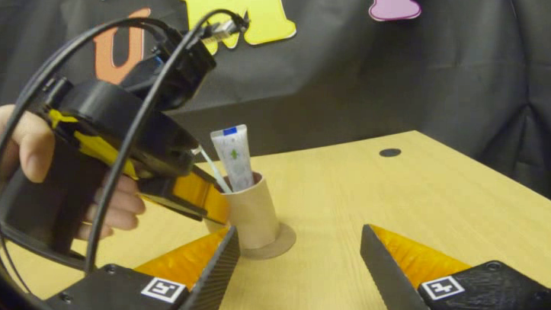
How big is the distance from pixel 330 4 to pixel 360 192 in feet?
1.712

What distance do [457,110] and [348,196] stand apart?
17.40 inches

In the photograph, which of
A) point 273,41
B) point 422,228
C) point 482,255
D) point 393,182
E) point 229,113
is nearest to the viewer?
point 482,255

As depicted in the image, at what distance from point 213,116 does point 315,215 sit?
18.47 inches

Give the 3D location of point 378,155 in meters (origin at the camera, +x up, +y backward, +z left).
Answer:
(-0.007, -0.516, -0.230)

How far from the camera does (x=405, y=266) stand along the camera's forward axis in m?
0.093

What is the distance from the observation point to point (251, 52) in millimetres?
610

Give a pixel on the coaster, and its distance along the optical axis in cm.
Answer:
[279, 245], 30.2 cm

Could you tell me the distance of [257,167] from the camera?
1.949 feet

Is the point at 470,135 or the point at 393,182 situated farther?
the point at 470,135

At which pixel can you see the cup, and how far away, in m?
(253, 215), 0.277 m

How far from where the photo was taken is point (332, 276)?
232mm

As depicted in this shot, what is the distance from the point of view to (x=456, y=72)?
18.88 inches

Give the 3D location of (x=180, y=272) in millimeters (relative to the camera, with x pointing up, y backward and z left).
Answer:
(-67, -100, 47)

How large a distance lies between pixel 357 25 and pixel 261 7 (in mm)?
275

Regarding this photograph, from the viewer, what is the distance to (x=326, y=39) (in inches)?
21.42

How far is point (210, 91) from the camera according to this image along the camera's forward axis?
665 mm

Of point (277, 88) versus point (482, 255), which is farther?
point (277, 88)

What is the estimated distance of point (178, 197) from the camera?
183 millimetres
